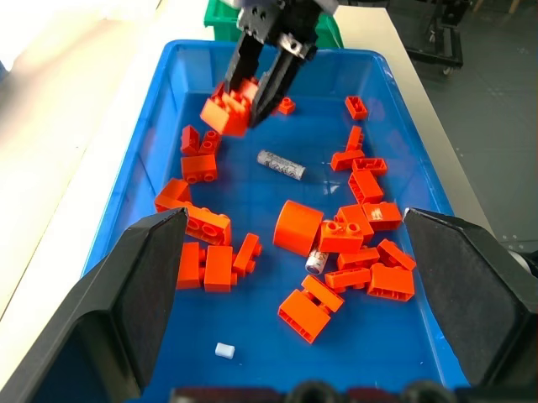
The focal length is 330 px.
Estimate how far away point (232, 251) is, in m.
0.23
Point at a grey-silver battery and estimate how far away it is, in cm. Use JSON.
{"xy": [279, 164], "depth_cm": 29.0}
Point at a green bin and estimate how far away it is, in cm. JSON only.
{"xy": [221, 17], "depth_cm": 33.8}
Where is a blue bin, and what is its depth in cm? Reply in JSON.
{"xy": [382, 343], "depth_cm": 21.1}
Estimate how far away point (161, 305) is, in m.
0.08
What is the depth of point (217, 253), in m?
0.23
